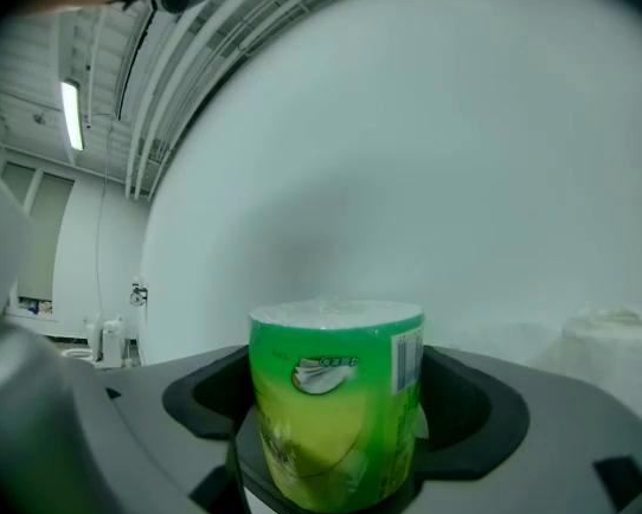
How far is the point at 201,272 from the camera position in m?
0.35

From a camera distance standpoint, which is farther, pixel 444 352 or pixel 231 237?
pixel 231 237

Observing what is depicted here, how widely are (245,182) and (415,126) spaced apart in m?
0.27

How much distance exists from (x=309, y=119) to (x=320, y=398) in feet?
0.99

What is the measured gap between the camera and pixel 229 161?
1.191 feet

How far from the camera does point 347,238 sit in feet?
0.52

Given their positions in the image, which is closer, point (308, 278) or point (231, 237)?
point (308, 278)

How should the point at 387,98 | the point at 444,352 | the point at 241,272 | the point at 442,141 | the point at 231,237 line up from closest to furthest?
the point at 444,352, the point at 442,141, the point at 387,98, the point at 241,272, the point at 231,237

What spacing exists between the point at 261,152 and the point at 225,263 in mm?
199

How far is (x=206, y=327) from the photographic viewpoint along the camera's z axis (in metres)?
0.31

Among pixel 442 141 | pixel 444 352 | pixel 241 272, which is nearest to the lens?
pixel 444 352

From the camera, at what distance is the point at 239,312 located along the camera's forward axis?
0.24 m

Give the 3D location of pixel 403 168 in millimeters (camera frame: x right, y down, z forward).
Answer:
(70, -77, 136)

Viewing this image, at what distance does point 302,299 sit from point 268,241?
0.299 feet

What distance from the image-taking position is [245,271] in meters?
0.24

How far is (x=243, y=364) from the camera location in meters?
0.07

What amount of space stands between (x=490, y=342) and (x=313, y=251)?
166mm

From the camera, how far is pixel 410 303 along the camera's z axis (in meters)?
0.12

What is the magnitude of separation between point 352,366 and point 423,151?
0.17m

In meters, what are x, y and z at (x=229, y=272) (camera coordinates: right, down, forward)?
(-0.147, 0.025, 0.273)

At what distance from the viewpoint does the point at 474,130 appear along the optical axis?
102 mm

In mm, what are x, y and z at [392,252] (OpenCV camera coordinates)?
(56, -3, 132)

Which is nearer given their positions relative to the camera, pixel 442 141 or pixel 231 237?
pixel 442 141
